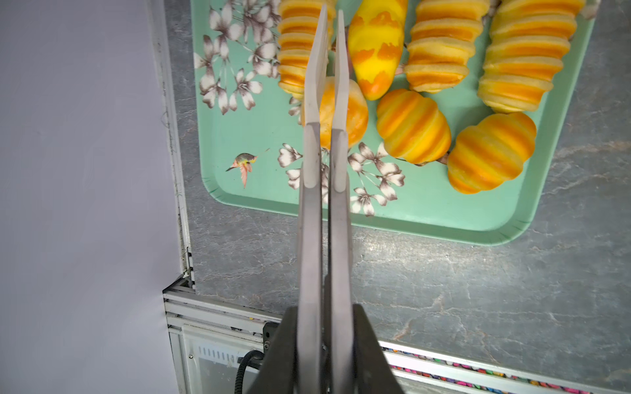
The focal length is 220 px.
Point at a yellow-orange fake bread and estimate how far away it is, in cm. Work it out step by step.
Pixel: (489, 155)
Edge pixels: (478, 124), (505, 180)
Size in the image = sqrt((505 - 478)**2 + (180 - 124)**2) = 62 px
Real size ~ 6.1 cm
Depth = focal length * real size / size in the image = 220 * 6.1 / 62 = 21.6 cm
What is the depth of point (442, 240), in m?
0.30
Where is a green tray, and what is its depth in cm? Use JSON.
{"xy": [487, 218], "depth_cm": 28.1}
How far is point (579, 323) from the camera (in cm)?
28.7
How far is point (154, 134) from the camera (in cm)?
39.6
